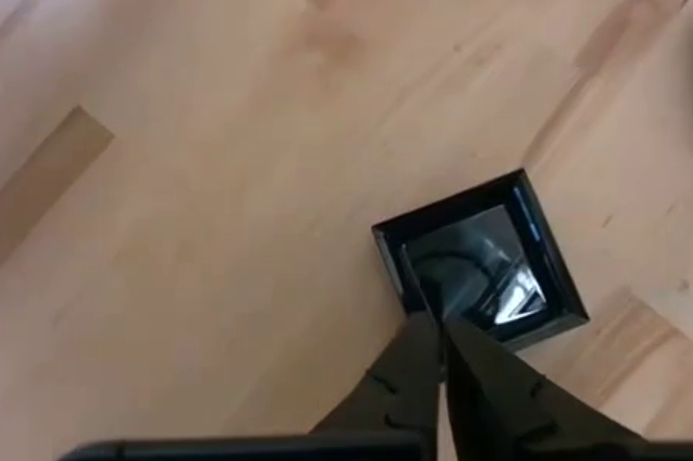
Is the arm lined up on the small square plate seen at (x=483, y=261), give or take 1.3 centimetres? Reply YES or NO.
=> NO
